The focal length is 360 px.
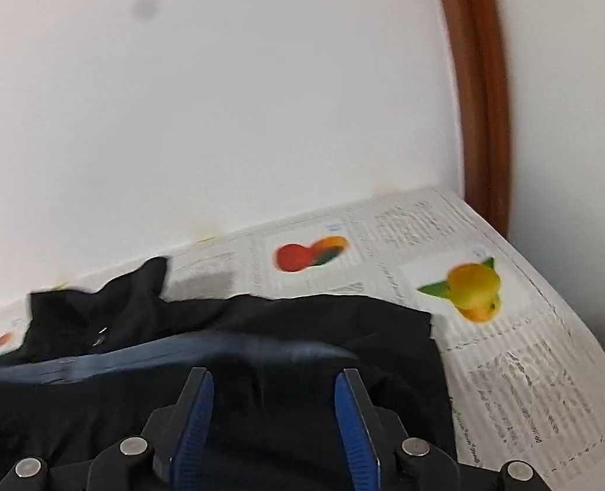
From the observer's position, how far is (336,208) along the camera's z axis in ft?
1.528

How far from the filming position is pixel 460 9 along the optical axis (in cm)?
33.9

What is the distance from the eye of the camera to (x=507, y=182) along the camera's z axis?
43.6cm

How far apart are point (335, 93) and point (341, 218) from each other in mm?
153

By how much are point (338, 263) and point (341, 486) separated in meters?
0.233

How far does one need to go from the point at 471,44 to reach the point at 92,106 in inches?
18.11

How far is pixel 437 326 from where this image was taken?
10.90 inches

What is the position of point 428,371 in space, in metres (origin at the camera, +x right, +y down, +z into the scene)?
(0.084, 0.081, 0.218)

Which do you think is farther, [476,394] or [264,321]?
[264,321]

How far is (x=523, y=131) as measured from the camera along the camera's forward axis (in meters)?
0.388

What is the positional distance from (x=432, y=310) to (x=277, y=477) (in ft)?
0.614

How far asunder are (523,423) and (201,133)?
423mm

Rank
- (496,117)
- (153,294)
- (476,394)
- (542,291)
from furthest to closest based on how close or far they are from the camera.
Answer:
(496,117) → (153,294) → (542,291) → (476,394)

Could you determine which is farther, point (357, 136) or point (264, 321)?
point (357, 136)

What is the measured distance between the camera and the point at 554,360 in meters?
0.219

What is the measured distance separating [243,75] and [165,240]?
0.239 metres

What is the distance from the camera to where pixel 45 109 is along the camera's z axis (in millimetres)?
338

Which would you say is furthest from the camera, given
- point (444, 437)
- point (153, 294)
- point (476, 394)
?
point (153, 294)

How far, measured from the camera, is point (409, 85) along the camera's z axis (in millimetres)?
405

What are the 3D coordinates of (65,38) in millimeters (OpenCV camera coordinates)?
(-264, -253, 301)

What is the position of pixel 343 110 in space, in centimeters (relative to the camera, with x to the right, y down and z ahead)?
(5.1, -16.4, 41.3)

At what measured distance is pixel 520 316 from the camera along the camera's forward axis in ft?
0.859
